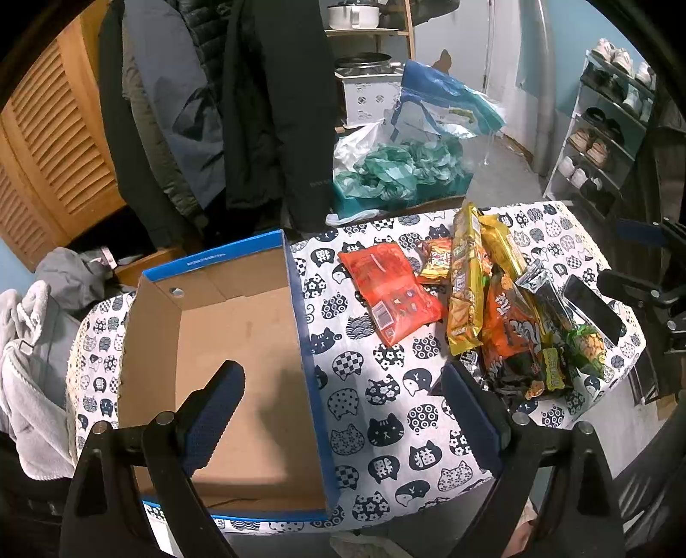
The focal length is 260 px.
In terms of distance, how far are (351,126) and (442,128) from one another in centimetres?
33.1

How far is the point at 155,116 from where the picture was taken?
0.32 metres

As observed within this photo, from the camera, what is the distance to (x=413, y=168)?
0.49 meters

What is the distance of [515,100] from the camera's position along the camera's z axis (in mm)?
1081

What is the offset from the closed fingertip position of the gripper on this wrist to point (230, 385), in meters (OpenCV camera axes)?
(-0.044, 0.003, -0.037)

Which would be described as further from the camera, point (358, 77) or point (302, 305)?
point (358, 77)

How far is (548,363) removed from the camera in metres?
0.26

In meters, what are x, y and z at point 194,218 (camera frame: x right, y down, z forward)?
(-0.364, -0.176, 0.561)

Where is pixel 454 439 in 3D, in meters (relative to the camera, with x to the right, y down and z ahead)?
(0.132, 0.175, 0.251)

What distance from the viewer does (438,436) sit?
257mm

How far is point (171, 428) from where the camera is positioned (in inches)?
2.38

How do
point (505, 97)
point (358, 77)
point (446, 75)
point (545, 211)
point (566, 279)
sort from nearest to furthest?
point (446, 75) → point (566, 279) → point (545, 211) → point (358, 77) → point (505, 97)

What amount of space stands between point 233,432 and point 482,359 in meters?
0.33

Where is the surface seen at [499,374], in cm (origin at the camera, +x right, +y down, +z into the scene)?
(16.6, 8.9, 23.1)

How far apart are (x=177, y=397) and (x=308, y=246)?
316mm

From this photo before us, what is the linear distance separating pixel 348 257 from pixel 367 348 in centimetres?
13.3

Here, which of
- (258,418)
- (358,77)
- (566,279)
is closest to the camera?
(258,418)

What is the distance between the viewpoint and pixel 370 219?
550mm

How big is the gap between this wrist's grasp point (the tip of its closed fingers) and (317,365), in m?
0.21

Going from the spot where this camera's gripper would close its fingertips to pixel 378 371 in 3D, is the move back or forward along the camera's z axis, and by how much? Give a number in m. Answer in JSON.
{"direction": "forward", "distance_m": 0.173}

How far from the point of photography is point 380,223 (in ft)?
1.43

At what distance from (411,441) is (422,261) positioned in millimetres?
273

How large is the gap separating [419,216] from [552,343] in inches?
12.13

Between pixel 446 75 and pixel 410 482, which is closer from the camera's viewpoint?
pixel 410 482

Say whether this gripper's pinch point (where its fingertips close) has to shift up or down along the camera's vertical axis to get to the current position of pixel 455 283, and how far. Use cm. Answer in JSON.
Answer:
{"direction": "up", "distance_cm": 4.3}

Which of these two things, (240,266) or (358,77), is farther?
(358,77)

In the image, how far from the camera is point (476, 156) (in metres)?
0.47
